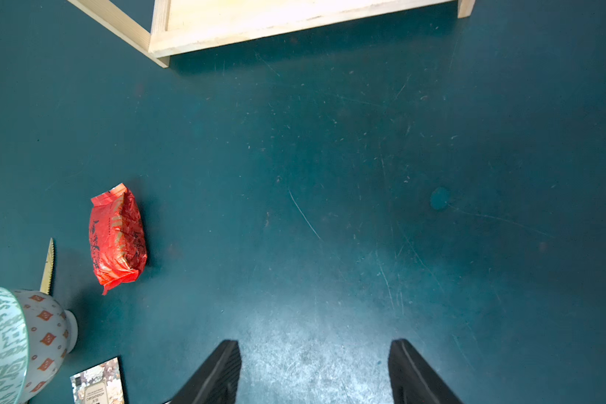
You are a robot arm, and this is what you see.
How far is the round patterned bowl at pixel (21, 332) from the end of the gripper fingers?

Around 30.6 cm to the round patterned bowl at pixel (21, 332).

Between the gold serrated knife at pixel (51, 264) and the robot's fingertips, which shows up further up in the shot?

The gold serrated knife at pixel (51, 264) is further up in the shot.

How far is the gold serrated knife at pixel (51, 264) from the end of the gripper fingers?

Around 39.9 cm to the gold serrated knife at pixel (51, 264).

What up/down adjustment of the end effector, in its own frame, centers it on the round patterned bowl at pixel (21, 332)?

The TCP, moving up or down in the tool frame to center on the round patterned bowl at pixel (21, 332), needs to go 10.7 cm down.

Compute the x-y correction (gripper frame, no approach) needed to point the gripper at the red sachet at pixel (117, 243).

To center the red sachet at pixel (117, 243) on the tool axis, the gripper moves 19.0 cm left and 4.4 cm down.

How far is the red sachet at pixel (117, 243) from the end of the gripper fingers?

Around 24.2 cm to the red sachet at pixel (117, 243).

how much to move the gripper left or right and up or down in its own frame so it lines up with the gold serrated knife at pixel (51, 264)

In gripper coordinates, pointing the fingers straight at the gold serrated knife at pixel (51, 264) calls for a shift of 33.2 cm left and 10.7 cm down.

